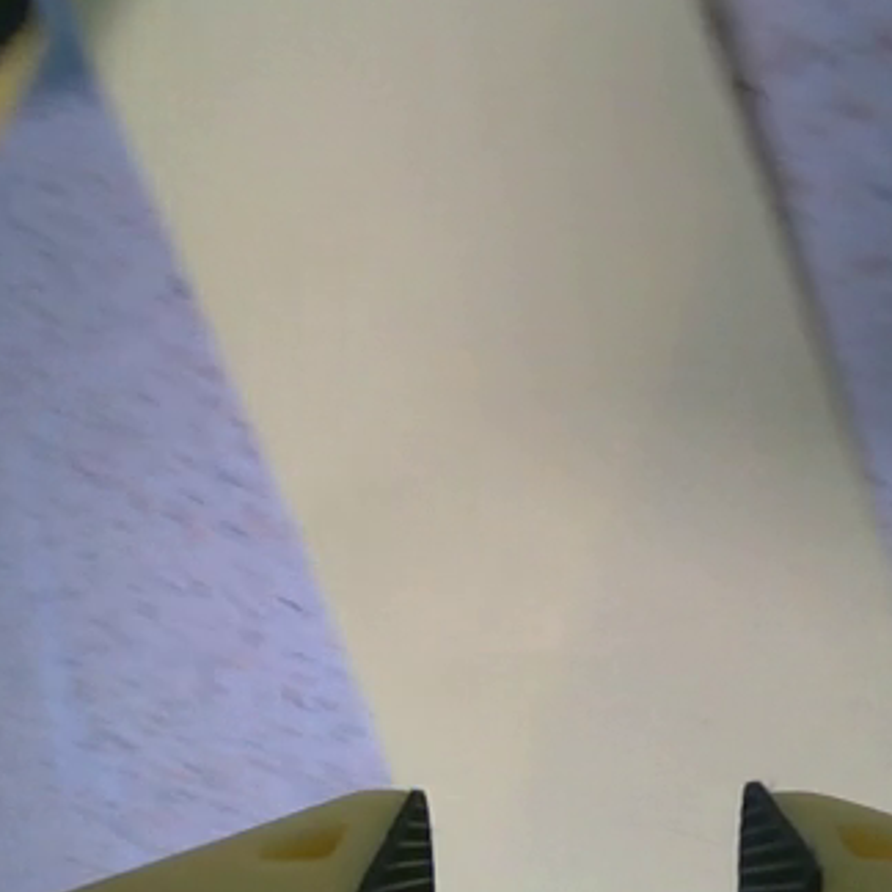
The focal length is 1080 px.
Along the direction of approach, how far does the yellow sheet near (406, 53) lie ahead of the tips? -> That'd be 96 mm.
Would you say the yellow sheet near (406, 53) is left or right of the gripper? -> The answer is left.
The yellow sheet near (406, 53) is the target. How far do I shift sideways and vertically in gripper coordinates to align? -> Move the gripper 26 mm to the left and 54 mm up.
